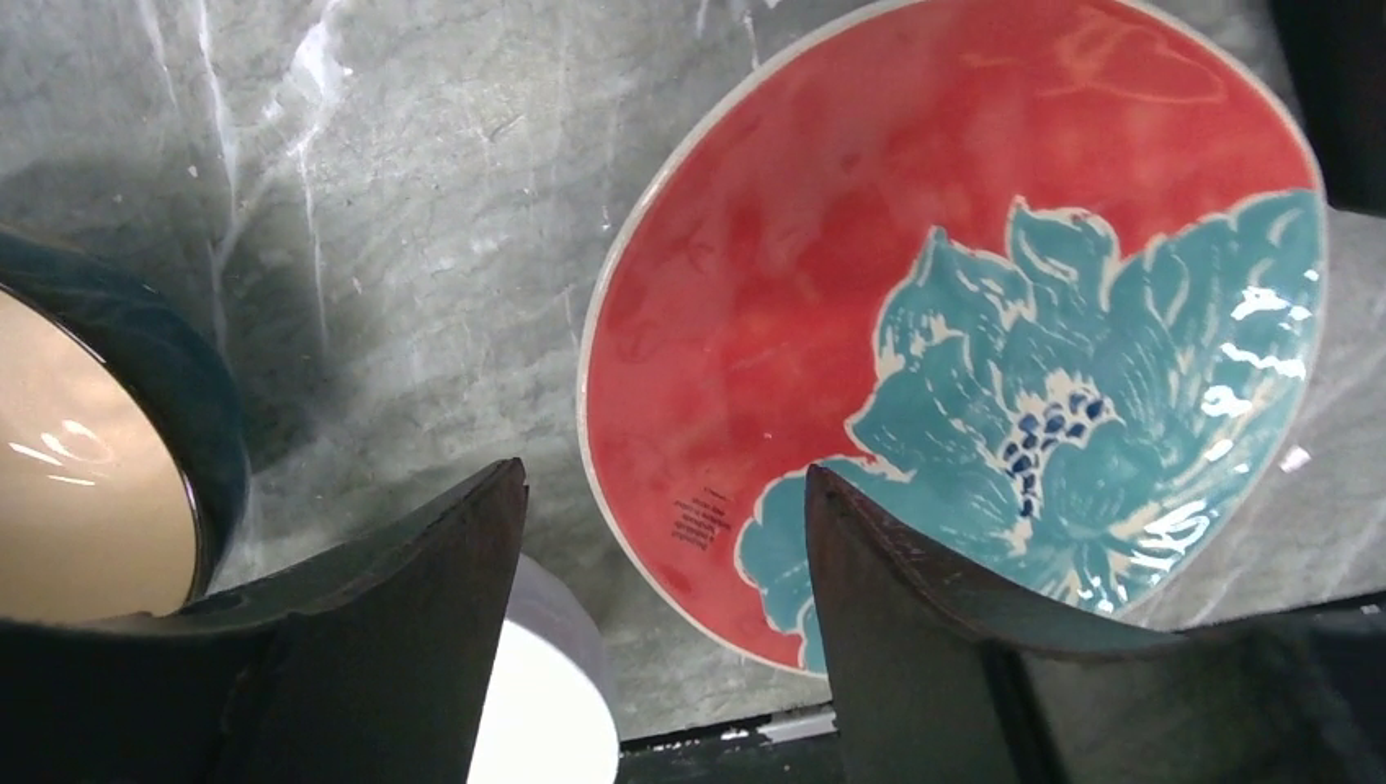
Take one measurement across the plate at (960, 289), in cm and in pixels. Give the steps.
True span ≈ 20.8 cm
Edge pixels: (579, 393), (1323, 242)
Span in the image = √((1323 − 579)² + (393 − 242)²) = 759 px
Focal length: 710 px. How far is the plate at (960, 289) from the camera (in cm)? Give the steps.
Distance from the camera = focal length × true span ÷ span in the image = 710 × 20.8 ÷ 759 = 19.5 cm
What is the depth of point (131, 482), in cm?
21.4
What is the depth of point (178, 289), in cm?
20.4
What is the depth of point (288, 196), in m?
0.195
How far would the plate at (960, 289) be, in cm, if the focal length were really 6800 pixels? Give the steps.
Distance from the camera = focal length × true span ÷ span in the image = 6800 × 20.8 ÷ 759 = 186.4 cm
